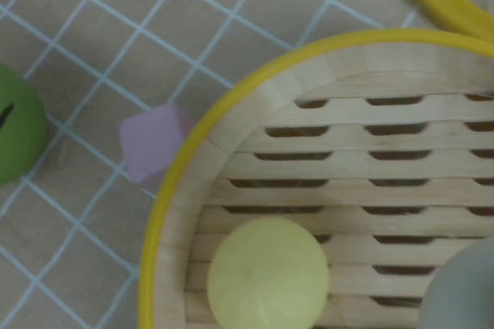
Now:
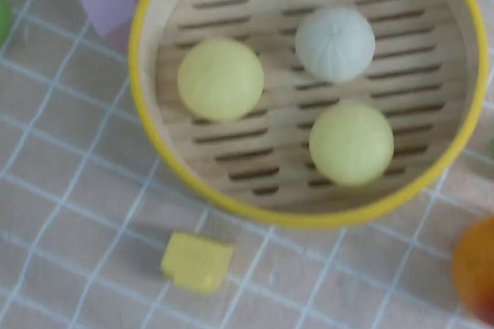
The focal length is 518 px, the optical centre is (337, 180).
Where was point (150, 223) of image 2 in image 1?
out of view
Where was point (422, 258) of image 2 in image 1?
out of view
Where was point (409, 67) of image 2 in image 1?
out of view
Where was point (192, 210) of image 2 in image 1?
out of view
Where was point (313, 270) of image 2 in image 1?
out of view
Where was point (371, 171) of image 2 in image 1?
out of view
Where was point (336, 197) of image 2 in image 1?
out of view
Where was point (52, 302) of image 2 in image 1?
out of view
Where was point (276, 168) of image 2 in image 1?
out of view
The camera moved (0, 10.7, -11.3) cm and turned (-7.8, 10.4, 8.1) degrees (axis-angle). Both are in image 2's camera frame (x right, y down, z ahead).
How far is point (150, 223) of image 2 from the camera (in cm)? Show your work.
In image 1: out of view, so can't triangulate
Estimated depth ~ 37.3 cm
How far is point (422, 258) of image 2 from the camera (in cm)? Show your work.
In image 1: out of view, so can't triangulate
Estimated depth ~ 37.0 cm
